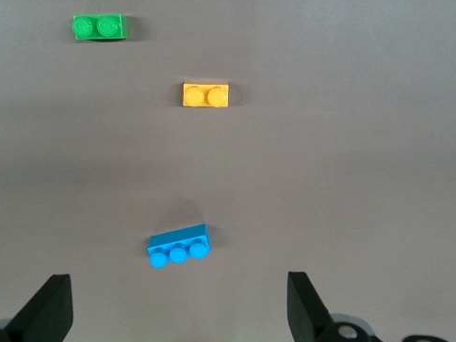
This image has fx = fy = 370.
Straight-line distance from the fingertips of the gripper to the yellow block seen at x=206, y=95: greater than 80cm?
No.
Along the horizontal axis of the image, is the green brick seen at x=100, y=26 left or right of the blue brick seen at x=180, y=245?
left
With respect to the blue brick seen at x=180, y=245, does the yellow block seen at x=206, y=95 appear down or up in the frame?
up
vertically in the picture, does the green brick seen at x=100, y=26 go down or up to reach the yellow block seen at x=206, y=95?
down
